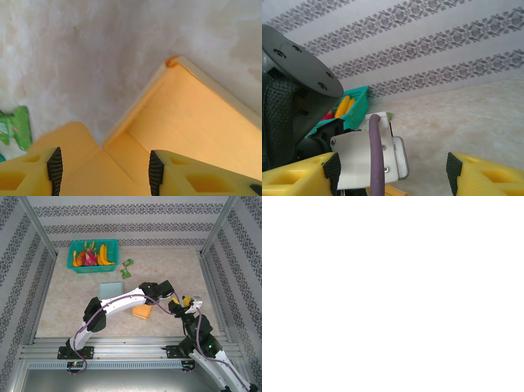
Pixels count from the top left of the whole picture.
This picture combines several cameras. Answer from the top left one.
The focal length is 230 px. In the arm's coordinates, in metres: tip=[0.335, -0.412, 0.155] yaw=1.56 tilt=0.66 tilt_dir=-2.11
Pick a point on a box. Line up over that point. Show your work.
Box: pixel (200, 121)
Where the gripper would land: (188, 97)
Gap right in the image ≈ 0.011 m
Gap up in the image ≈ -0.020 m
Image right, in the arm's axes = (cos(yaw), sin(yaw)) = (cos(1.56), sin(1.56)) = (0.011, 1.000)
Image up, in the arm's axes = (-sin(yaw), cos(yaw)) = (-1.000, 0.011)
Move = gap right × image right + gap up × image up = 0.011 × (0.011, 1.000) + (-0.020) × (-1.000, 0.011) = (0.020, 0.011) m
Target = tip + move = (0.335, -0.412) + (0.020, 0.011) = (0.355, -0.401) m
Length of the move = √(0.020² + 0.011²) = 0.023 m
Lined up before the move (within 0.02 m)? 0.023 ≥ 0.02, so no
